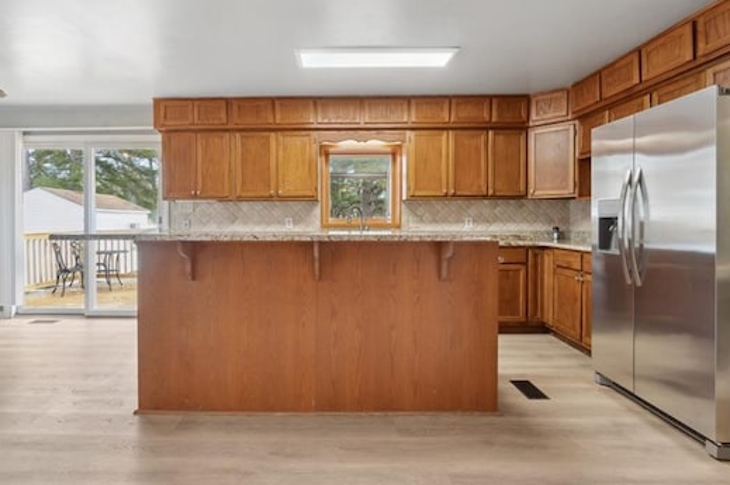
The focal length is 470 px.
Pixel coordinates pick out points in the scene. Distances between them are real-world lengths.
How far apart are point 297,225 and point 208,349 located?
8.62 feet

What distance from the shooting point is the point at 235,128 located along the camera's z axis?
16.1 ft

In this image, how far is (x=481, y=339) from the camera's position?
2.95 metres

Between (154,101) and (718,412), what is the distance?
5.22m

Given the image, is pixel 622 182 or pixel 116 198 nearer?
pixel 622 182

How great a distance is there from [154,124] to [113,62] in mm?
1282

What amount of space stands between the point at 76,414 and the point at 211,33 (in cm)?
259

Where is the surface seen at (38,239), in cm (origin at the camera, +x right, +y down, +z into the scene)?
(-412, -4, 565)

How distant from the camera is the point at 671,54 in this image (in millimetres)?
3198

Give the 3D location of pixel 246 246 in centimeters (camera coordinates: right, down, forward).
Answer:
(-73, 2, 283)

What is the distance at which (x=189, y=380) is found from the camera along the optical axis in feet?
9.36

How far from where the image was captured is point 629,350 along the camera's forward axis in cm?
308

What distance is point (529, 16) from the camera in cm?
296

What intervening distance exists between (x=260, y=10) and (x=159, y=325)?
2.02m

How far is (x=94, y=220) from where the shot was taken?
17.8ft

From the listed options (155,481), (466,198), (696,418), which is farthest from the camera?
(466,198)

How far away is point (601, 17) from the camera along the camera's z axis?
302 cm

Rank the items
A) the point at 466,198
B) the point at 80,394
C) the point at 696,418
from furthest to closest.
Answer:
the point at 466,198
the point at 80,394
the point at 696,418

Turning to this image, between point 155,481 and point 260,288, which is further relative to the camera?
point 260,288

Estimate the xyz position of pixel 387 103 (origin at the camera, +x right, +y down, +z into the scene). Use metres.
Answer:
(0.23, -1.48, 4.91)

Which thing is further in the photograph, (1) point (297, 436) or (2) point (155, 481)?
(1) point (297, 436)

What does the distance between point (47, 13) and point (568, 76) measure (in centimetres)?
413

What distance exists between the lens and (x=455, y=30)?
3.13 meters
